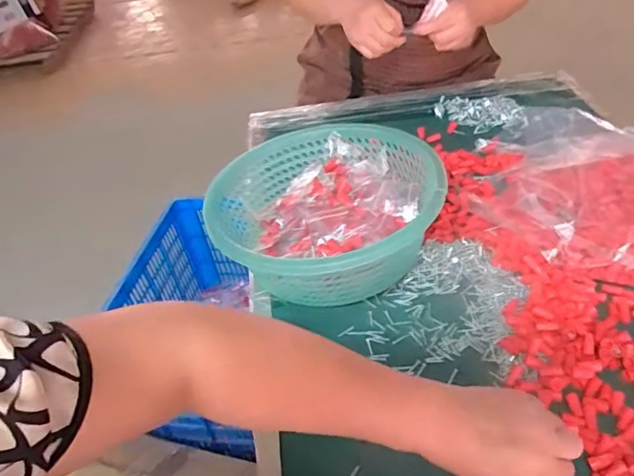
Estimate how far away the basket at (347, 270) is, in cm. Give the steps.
Edges: (202, 202), (444, 202)
Real size ≈ 29.1 cm
Size in pixels = 444 - 202 = 242 px
Focal length ≈ 530 px
Distance from the camera = focal length × real size / size in pixels = 530 × 29.1 / 242 = 63.7 cm
